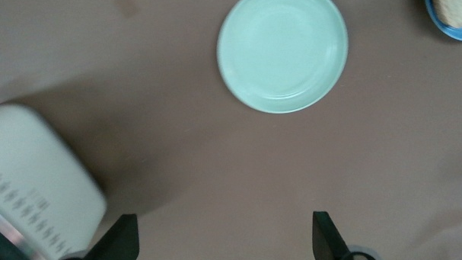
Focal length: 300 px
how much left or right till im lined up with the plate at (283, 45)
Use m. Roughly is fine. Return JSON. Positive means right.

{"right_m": 0.07}

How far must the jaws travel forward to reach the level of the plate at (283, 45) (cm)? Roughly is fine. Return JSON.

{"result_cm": 31}

